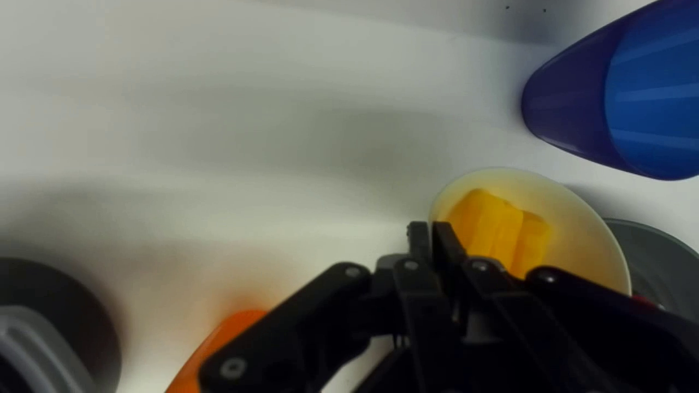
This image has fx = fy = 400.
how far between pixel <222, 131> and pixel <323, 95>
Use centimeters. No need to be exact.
About 6 cm

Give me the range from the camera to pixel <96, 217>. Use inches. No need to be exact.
About 9 in

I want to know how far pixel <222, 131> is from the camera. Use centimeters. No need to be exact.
About 22 cm

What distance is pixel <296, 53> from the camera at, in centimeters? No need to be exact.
About 22 cm

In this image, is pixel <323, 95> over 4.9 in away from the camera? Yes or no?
Yes

